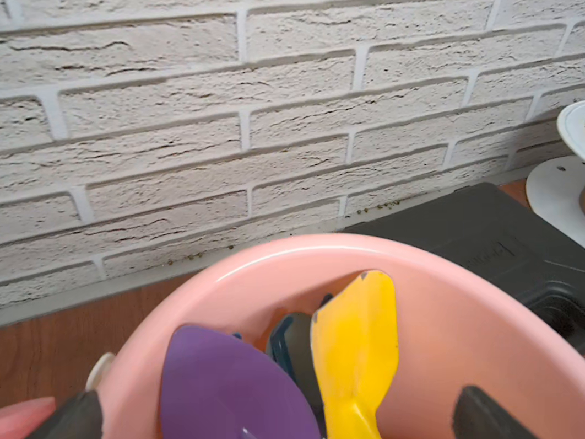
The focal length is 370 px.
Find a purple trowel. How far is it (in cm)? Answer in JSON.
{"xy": [238, 416], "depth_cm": 16.6}
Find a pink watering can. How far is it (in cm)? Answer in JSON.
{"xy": [5, 426], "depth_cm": 20.5}
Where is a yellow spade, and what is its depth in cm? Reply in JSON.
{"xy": [357, 355], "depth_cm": 18.9}
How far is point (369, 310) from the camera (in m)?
0.20
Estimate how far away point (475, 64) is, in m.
0.46
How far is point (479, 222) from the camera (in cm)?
39.4
